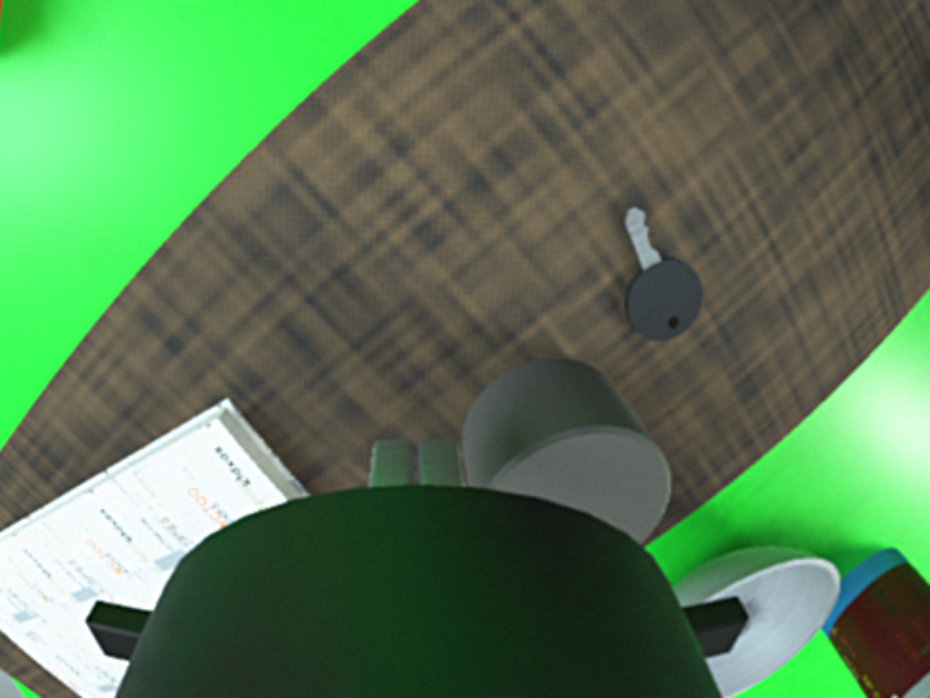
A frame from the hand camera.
The axial distance from the jaws to the bowl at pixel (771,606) is 1.5 in.
Along the tool axis, the key sits beyond the tool tip by 1.8 in.
In the end effector's own frame, reaching the spot at pixel (321,343) takes a move of 1.1 in to the left, 0.3 in up and 1.8 in forward.
Taken left-right from the claw, the cylinder is located 1.4 in to the right.
Compared with the jaws, the bottle is off to the right.
